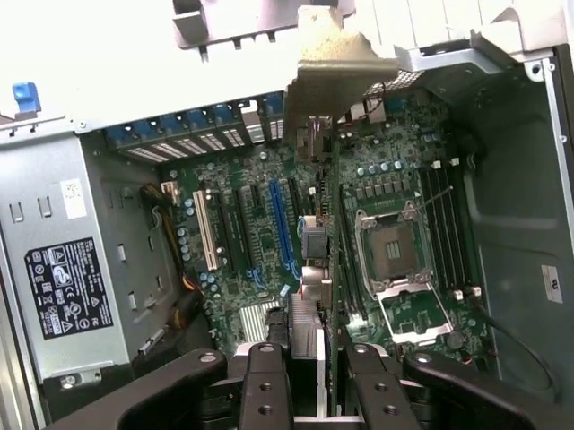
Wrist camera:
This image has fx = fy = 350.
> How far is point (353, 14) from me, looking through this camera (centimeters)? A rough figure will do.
40 centimeters.
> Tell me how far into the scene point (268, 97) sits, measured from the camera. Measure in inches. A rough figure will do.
11 inches.
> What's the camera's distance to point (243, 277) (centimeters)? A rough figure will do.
39 centimeters.
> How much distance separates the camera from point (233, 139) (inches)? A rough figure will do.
13 inches.
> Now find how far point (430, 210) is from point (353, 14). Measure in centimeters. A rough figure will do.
24 centimeters.
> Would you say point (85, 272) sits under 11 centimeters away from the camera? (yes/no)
No.
